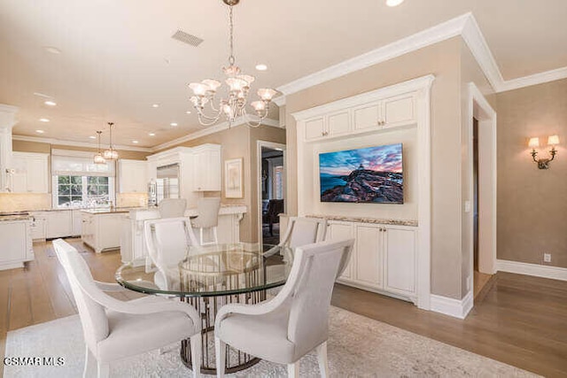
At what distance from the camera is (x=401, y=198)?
10.5 ft

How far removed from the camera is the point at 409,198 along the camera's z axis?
333 cm

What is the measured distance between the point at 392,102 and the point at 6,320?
4.61m

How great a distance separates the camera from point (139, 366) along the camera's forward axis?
6.65 ft

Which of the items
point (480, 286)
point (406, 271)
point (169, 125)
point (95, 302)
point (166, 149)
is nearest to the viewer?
point (95, 302)

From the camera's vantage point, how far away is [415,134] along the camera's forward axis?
10.8 ft

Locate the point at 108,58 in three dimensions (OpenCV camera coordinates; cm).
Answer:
(-208, -155, 335)

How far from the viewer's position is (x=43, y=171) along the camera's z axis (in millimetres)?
7793

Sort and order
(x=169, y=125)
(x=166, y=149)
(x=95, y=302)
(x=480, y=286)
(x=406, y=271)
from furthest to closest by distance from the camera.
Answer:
1. (x=166, y=149)
2. (x=169, y=125)
3. (x=480, y=286)
4. (x=406, y=271)
5. (x=95, y=302)

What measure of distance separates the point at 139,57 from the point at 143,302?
2841 millimetres

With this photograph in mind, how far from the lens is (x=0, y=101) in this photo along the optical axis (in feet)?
15.7

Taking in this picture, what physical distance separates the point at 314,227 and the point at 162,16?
2.45m

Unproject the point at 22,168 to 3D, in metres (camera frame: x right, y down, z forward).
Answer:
(-6.94, -0.54, 7.48)

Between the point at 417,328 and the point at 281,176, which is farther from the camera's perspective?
the point at 281,176

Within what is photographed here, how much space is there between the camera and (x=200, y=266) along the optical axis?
7.27ft

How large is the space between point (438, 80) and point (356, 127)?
3.18ft

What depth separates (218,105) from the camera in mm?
5434

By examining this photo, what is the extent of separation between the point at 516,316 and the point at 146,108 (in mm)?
6176

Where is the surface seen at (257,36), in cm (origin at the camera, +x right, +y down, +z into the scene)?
(-27, -159, 294)

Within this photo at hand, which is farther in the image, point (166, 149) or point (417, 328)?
point (166, 149)

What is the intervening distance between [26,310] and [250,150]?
13.7ft

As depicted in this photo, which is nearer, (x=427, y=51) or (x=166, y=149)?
(x=427, y=51)

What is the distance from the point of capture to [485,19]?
8.73ft
